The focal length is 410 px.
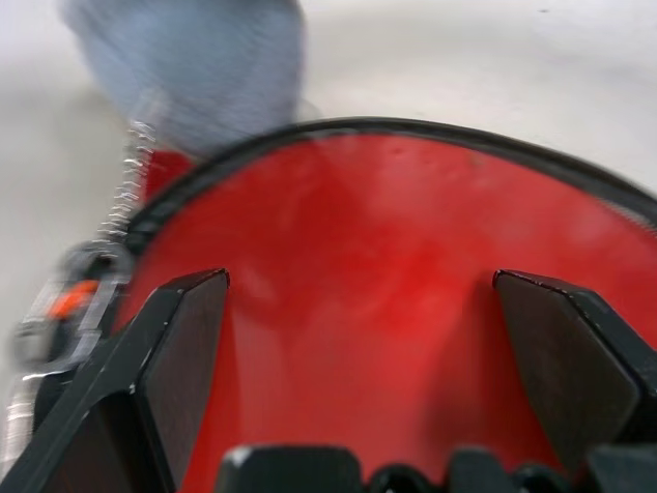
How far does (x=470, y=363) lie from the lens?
0.095 meters

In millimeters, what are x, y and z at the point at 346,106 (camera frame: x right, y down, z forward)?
(7, -56, 162)

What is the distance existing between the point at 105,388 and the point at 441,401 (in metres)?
0.067

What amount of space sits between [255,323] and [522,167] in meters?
0.097

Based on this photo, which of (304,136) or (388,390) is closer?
(388,390)

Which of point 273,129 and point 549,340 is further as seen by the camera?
point 273,129

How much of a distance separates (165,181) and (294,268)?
1.98 inches

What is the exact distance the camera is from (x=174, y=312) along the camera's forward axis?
0.070 m

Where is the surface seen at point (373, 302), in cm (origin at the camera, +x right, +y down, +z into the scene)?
(1.2, 1.5, 10.5)

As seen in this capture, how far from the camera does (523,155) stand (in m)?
0.136

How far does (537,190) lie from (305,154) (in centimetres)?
7.3

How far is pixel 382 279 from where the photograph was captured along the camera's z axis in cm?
10.9

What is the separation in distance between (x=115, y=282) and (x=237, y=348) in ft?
0.127

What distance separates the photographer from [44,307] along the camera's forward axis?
0.341 ft

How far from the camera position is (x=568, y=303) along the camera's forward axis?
2.88 inches

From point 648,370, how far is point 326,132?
0.106 metres

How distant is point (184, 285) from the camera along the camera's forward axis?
0.080 meters

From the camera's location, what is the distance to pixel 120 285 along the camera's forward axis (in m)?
0.106

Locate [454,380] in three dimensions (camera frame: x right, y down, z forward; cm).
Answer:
(2.9, 3.1, 9.3)

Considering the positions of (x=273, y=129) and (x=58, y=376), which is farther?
(x=273, y=129)

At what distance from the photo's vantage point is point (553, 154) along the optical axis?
13.7 centimetres
